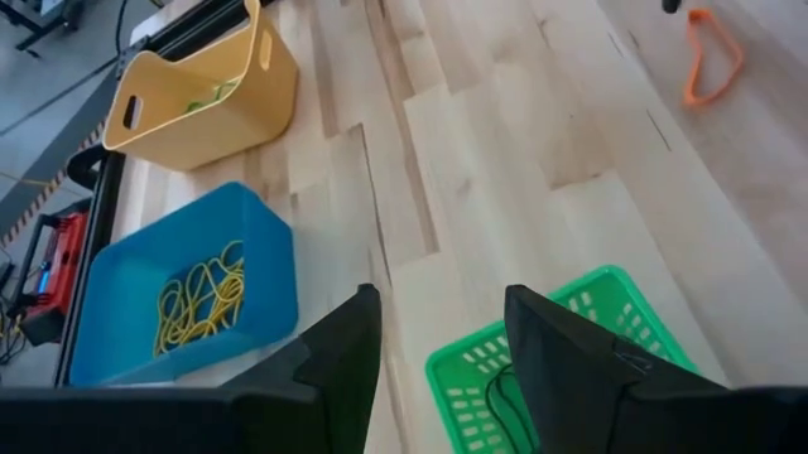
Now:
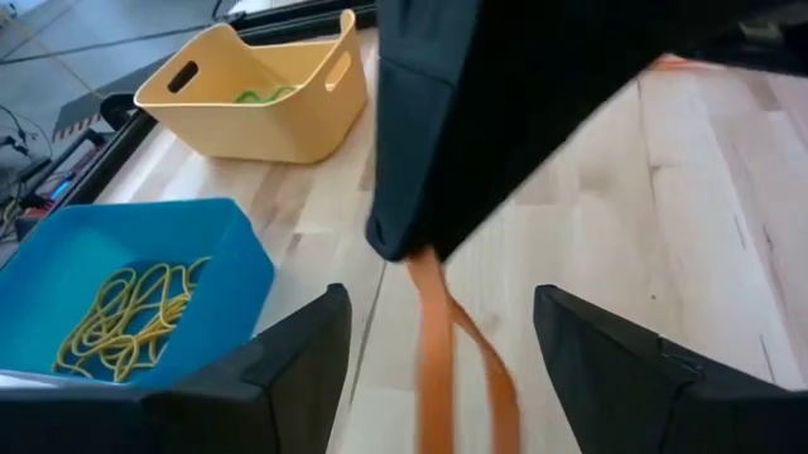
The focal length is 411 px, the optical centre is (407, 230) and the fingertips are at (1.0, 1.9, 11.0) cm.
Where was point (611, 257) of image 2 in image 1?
[533, 101]
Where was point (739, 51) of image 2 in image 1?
out of view
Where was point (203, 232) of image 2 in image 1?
[222, 221]
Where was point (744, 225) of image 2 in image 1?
[616, 38]
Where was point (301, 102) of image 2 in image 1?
[248, 87]
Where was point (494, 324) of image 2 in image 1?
[467, 187]
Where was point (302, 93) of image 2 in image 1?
[246, 79]
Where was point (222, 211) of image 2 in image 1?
[234, 193]
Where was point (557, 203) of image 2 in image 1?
[482, 80]
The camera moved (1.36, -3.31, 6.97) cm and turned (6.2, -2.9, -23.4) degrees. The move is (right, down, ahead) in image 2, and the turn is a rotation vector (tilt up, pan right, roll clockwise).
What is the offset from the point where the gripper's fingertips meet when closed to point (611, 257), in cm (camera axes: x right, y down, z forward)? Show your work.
In image 1: (533, 101)
Lens distortion: small
With the camera's turn undone = (533, 101) rotated by (-6.2, 2.9, 23.4) degrees = (585, 209)
Parallax in y = 209 - 257 = -48 px
Pixels from centre = 209 - 230 = -21 px
Depth = (focal length * move down - pixels from centre * move ahead) / parallax = (411 * (-3.31) - (-21) * 6.97) / (-48) = (-1360.41 - (-146.37)) / (-48) = -1214.04 / (-48) = 25.3 cm
Right of the camera = (x - centre x) * depth / focal length = (611 - 407) * 25.3 / 411 = 12.6 cm
Down from the camera = (y - centre y) * depth / focal length = (257 - 230) * 25.3 / 411 = 1.7 cm
Offset = (right, down, depth) - fingertips = (12.6, 1.7, 25.3) - (1.0, 1.9, 11.0) = (11.6, -0.2, 14.3) cm
Between the fingers? no
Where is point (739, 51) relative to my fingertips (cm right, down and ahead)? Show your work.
In image 1: out of view, so can't triangulate
Depth by eye ≈ 11.5 cm
Right of the camera = (x - centre x) * depth / focal length = (739 - 407) * 11.5 / 411 = 9.3 cm
Down from the camera = (y - centre y) * depth / focal length = (51 - 230) * 11.5 / 411 = -5.0 cm
Offset = (right, down, depth) - fingertips = (9.3, -5.0, 11.5) - (1.0, 1.9, 11.0) = (8.3, -6.9, 0.5) cm
Between the fingers? no
